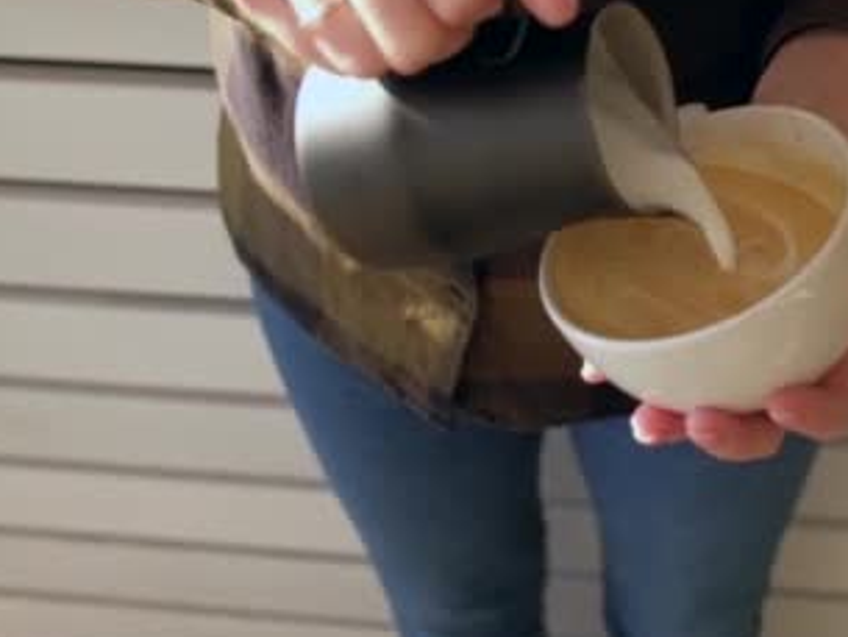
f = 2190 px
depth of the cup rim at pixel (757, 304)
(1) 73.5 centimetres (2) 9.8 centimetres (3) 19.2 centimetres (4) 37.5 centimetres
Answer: (1)
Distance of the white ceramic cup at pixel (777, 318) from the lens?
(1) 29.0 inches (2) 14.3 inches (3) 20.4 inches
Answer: (1)
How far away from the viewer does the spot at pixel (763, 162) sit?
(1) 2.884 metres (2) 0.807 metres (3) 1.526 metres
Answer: (2)
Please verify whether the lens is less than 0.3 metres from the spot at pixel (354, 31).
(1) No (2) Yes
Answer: (1)
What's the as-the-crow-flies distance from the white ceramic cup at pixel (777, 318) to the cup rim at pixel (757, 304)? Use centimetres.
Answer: 0.8 centimetres.
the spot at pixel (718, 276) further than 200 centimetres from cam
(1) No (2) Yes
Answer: (1)
